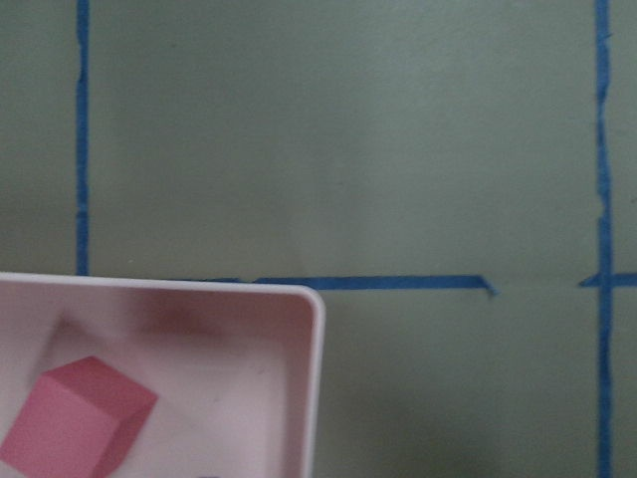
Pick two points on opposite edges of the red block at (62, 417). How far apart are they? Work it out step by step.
Real span ≈ 7.6 cm
Opposite edges: (28, 397), (125, 454)
Span in pixels = √((125 - 28)² + (454 - 397)²) = 113 px
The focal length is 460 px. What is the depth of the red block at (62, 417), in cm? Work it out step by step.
Distance = focal length × real span / span in pixels = 460 × 7.6 / 113 = 30.9 cm
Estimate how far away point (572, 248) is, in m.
0.340
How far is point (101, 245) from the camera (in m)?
0.360
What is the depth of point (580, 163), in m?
0.341
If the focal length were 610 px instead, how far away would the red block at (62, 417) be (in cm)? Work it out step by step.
Distance = focal length × real span / span in pixels = 610 × 7.6 / 113 = 41.0 cm
